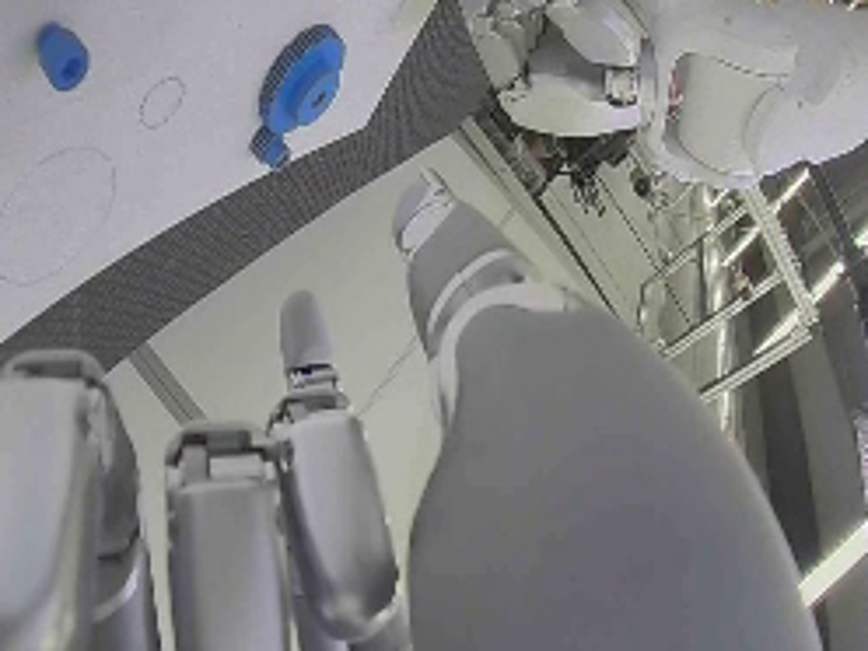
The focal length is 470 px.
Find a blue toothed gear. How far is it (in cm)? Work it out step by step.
Position in the image: (302, 85)
Edge pixels: (252, 149), (336, 37)
Size in pixels = √((336 − 252)² + (149 − 37)²) = 140 px
Physical size ≈ 7.8 cm
Distance from the camera = focal length × physical size / size in pixels = 470 × 7.8 / 140 = 26.2 cm
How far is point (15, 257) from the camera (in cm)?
15.6
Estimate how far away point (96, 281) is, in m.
0.232
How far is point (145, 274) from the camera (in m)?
0.281
